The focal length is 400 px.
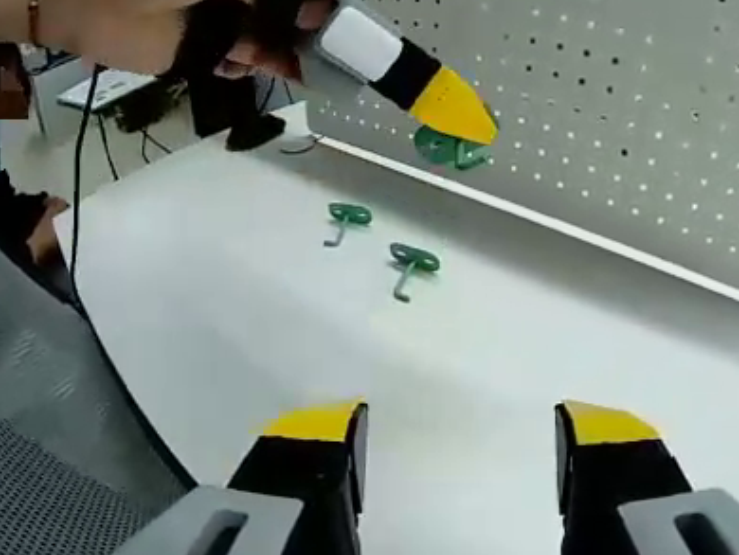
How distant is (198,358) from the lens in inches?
10.81

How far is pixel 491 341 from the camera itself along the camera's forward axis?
27.5 centimetres

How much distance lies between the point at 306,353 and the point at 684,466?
26.4cm

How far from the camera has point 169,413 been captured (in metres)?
0.24

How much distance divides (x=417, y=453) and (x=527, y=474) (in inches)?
2.51

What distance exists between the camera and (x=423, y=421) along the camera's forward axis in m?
0.23

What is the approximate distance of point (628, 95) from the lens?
0.820ft

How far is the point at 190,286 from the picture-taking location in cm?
33.3

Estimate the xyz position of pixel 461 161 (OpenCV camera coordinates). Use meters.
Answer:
(0.044, -0.056, 0.184)

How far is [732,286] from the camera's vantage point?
262 millimetres

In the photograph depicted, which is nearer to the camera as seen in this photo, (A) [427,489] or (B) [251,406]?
(A) [427,489]

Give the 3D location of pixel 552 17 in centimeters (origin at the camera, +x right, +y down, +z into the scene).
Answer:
(14.5, -21.5, 25.6)

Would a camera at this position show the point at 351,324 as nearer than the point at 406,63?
No

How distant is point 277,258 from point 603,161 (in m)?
0.30

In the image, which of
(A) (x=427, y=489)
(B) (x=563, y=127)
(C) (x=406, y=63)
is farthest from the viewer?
(B) (x=563, y=127)

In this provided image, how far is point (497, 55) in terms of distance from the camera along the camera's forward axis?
0.31 m

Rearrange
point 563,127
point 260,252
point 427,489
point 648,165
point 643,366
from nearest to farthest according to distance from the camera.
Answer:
1. point 427,489
2. point 643,366
3. point 648,165
4. point 563,127
5. point 260,252

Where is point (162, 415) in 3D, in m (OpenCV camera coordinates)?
(-0.145, 0.098, 0.238)

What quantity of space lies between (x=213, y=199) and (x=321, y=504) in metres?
0.44

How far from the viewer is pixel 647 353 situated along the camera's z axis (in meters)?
0.24

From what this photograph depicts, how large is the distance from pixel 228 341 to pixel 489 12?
354 mm

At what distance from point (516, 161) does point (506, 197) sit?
0.04m
